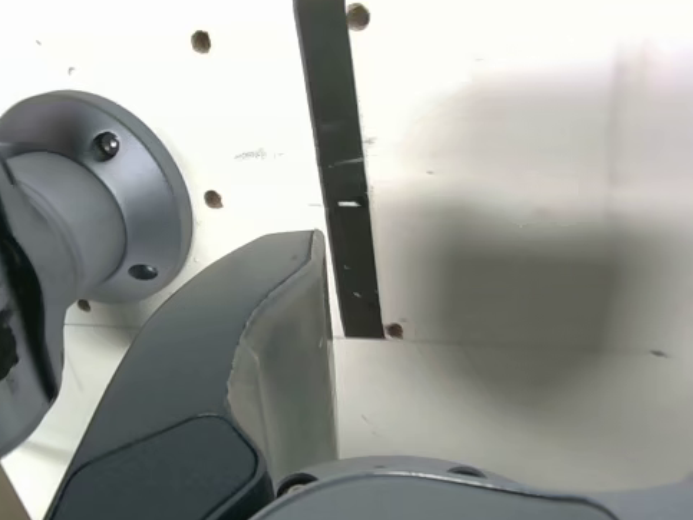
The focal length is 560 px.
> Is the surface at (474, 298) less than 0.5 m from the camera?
yes
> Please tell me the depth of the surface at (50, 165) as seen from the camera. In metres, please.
0.226 m.
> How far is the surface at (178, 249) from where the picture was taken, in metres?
Estimated at 0.259 m.
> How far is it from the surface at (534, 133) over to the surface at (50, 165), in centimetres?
Around 19.1 cm, point to point.
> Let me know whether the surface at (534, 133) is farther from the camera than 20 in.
no
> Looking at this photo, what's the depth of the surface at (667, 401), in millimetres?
Looks like 248 mm.
